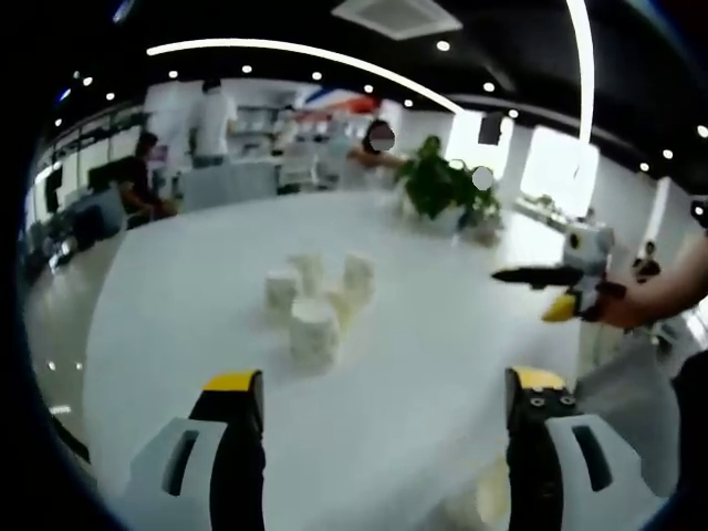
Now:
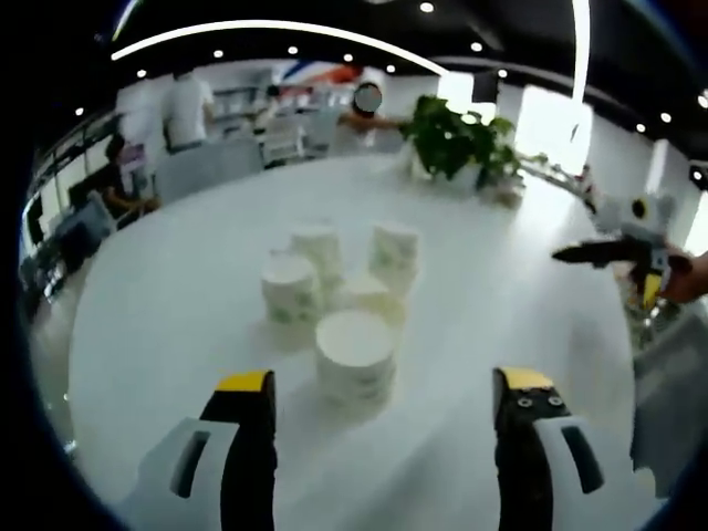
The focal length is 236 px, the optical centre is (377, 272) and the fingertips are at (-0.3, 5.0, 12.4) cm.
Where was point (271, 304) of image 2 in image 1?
[268, 309]
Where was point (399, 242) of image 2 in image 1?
[363, 268]
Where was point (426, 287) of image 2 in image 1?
[385, 305]
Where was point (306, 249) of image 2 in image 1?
[298, 268]
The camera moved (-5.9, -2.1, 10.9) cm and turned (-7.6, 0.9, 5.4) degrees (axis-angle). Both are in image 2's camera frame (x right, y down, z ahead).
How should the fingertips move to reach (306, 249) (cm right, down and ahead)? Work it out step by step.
Same point in image 1: (298, 268)
Lens distortion: too large to triangulate
Depth by eye ≈ 24.4 cm
Right of the camera ≈ -7.6 cm
Down from the camera ≈ -2.4 cm
Offset = (right, down, depth) - fingertips = (-7.6, -2.4, 24.4) - (-0.3, 5.0, 12.4) = (-7.3, -7.4, 12.0) cm
Between the fingers? no
